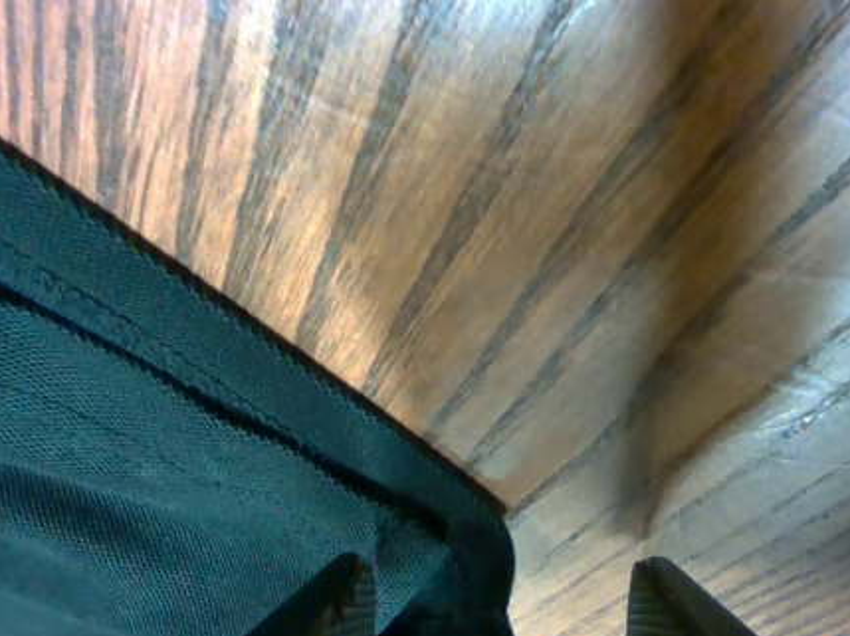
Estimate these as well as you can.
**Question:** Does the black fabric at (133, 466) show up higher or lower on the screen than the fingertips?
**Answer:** Higher.

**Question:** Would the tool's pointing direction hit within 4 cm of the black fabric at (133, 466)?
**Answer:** No.

